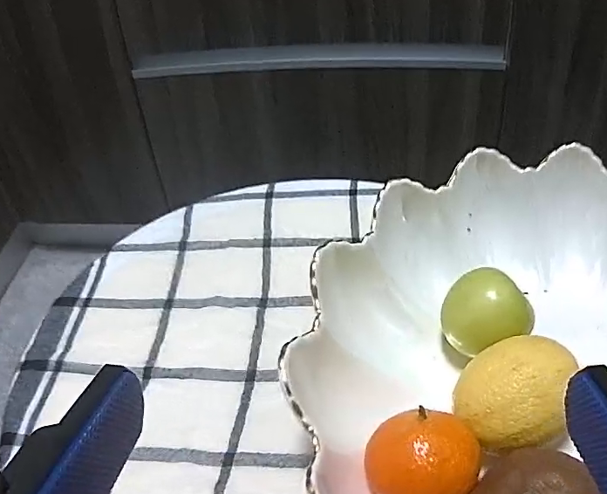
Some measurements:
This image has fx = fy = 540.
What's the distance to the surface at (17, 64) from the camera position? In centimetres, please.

81.5 centimetres

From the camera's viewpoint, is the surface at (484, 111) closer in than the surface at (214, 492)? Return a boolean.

false

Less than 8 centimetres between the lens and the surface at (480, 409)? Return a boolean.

false

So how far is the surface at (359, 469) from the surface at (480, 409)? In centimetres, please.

5.6 centimetres

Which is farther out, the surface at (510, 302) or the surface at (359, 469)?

the surface at (510, 302)

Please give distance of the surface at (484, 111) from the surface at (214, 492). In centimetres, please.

70.8 centimetres

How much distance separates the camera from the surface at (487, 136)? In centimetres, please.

80.8 centimetres

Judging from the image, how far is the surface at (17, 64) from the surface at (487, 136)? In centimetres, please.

81.8 centimetres

